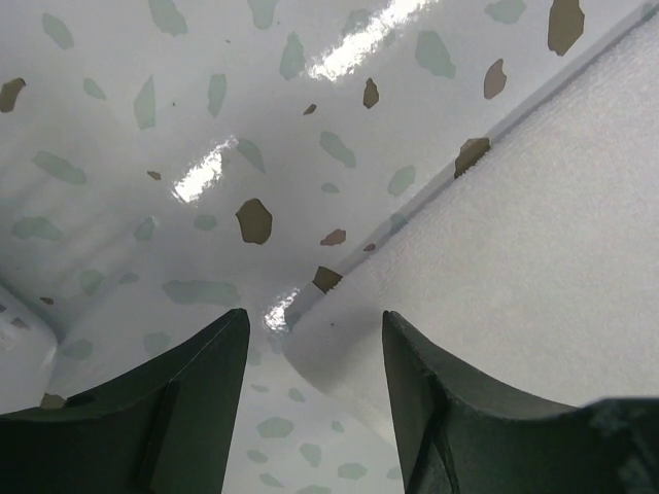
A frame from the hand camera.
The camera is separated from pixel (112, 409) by 62 mm.
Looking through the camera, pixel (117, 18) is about 135 mm away.
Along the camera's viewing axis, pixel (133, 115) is 146 mm out.
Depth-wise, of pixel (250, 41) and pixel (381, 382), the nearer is pixel (250, 41).
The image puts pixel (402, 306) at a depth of 181 mm.
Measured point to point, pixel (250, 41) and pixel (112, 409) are 127 mm apart.
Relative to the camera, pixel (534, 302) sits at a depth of 186 mm.
